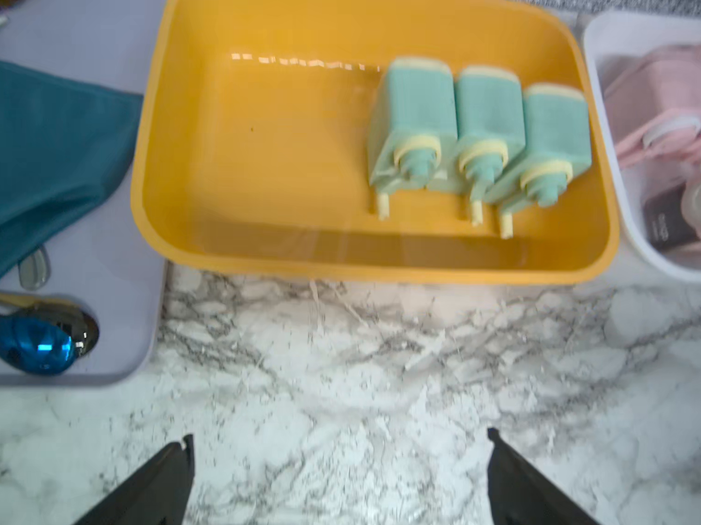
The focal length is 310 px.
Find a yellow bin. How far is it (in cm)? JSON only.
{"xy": [252, 197], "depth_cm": 27.9}
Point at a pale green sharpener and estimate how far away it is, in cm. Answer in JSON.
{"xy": [412, 129], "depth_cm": 21.8}
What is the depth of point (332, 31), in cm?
29.3
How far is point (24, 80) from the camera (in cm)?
27.8
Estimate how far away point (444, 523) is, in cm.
23.6
